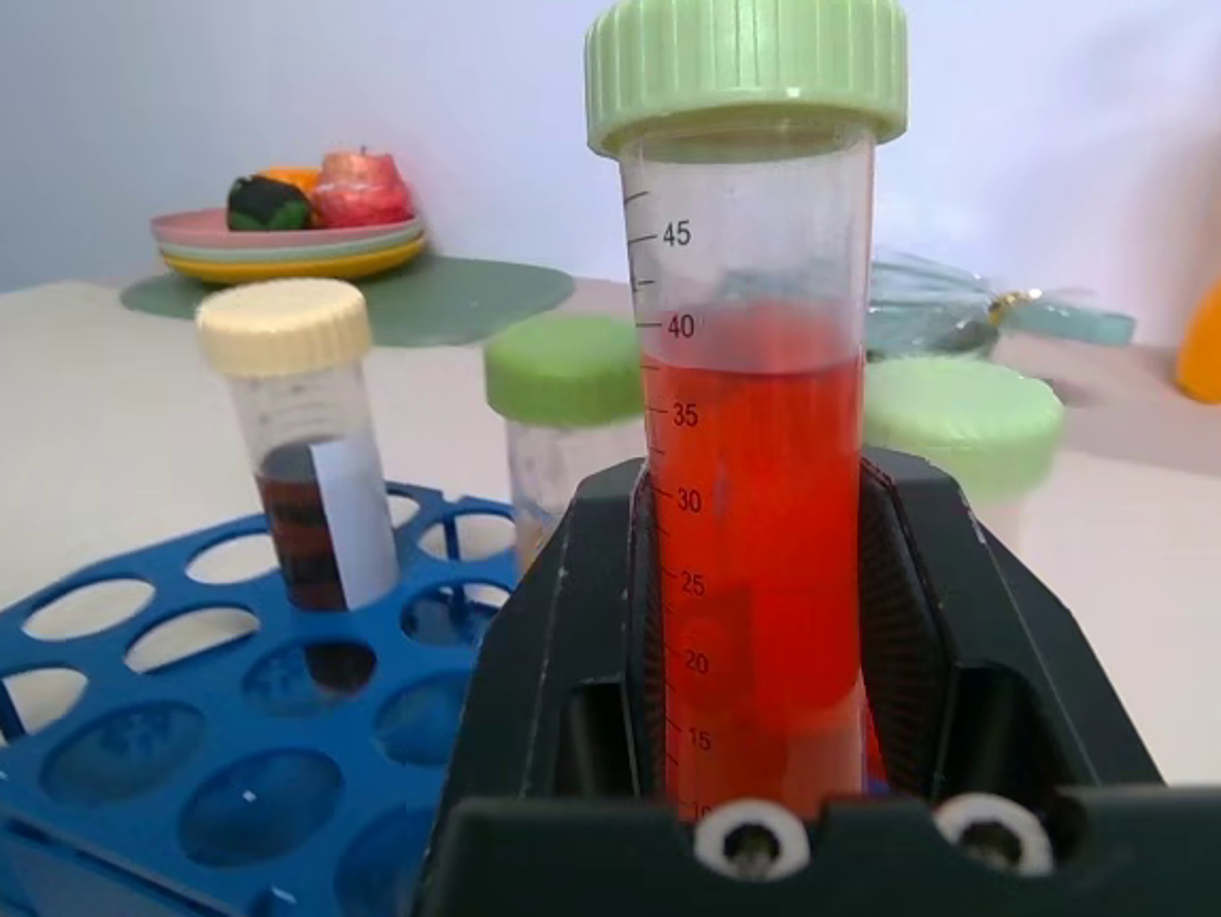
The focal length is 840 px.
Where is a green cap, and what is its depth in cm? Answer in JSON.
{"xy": [732, 39], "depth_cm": 7.1}
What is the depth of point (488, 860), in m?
0.057
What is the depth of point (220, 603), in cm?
20.2
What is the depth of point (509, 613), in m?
0.073
